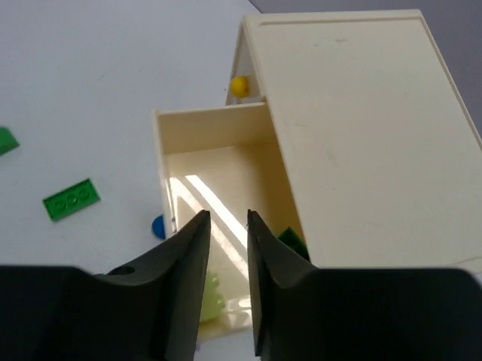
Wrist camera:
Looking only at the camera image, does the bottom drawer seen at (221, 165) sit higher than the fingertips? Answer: Yes.
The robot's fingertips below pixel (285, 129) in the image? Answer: Yes.
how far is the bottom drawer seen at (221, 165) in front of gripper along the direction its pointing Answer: Approx. 10.3 centimeters.
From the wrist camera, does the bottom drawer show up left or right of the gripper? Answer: Left.
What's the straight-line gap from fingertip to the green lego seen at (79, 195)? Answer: Approx. 32.0 centimeters.
